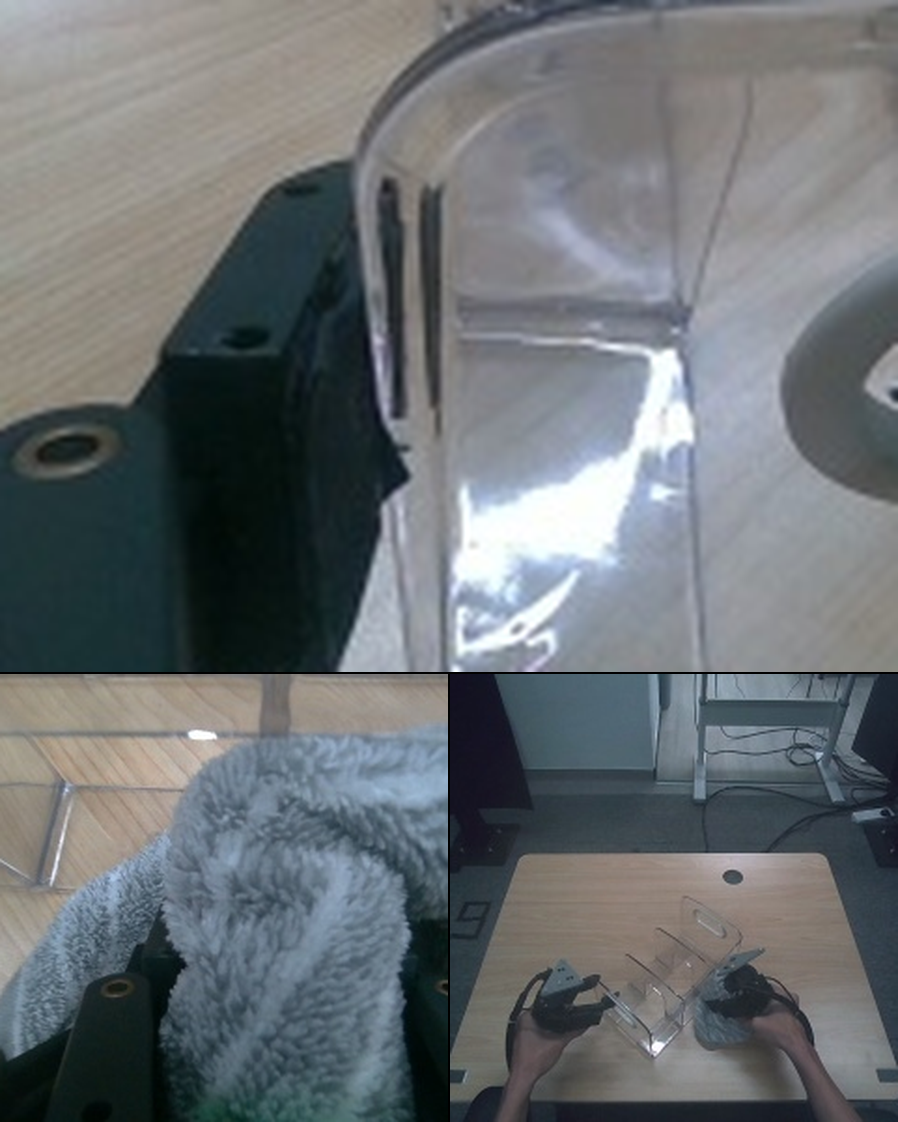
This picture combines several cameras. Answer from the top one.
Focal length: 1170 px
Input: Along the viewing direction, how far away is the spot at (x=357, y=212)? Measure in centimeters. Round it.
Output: 10
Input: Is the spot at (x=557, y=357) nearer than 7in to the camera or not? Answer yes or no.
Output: no
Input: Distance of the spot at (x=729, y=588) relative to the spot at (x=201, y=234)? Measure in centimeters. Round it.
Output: 12
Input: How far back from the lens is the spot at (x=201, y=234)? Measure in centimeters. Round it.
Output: 23
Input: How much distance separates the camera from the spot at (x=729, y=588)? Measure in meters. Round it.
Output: 0.19
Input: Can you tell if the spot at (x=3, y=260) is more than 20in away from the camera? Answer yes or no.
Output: no
